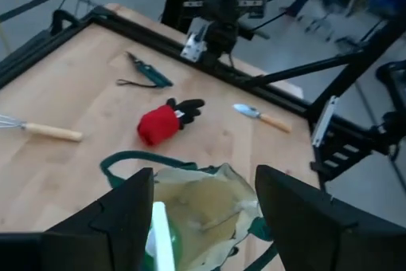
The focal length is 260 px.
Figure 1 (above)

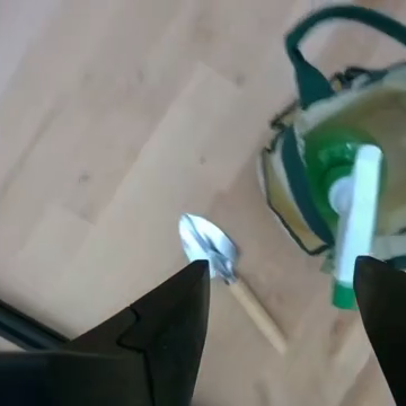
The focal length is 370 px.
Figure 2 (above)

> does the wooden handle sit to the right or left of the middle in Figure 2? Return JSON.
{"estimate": "right"}
